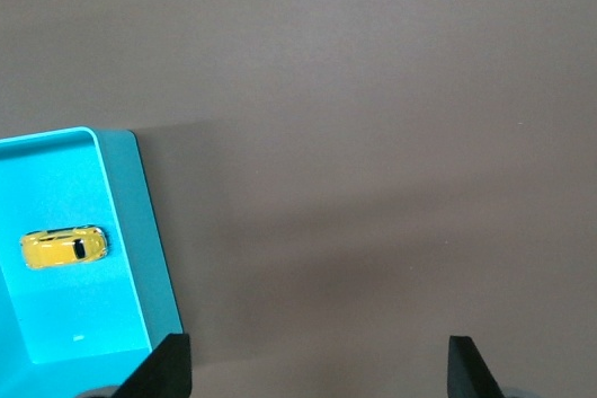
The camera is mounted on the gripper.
**Question:** Is a small rightward camera yaw a good way to centre the car?
**Answer:** No.

**Question:** Does the right side of the frame lie nearer to the car than the left side does?
**Answer:** No.

